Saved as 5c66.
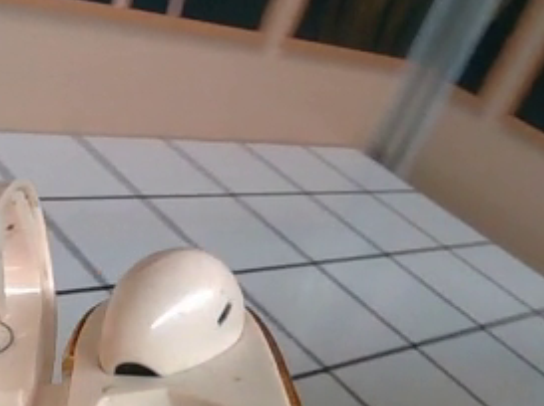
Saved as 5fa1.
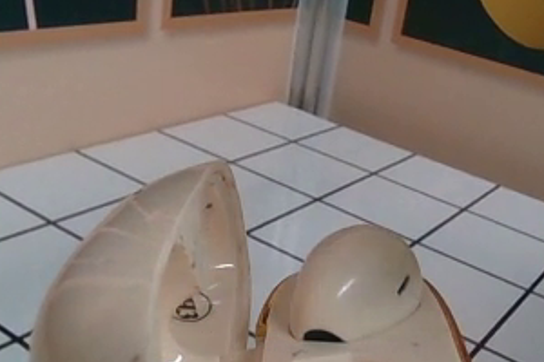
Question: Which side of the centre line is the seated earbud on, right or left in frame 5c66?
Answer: left

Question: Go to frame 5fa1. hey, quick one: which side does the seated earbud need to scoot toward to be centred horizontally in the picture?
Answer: left

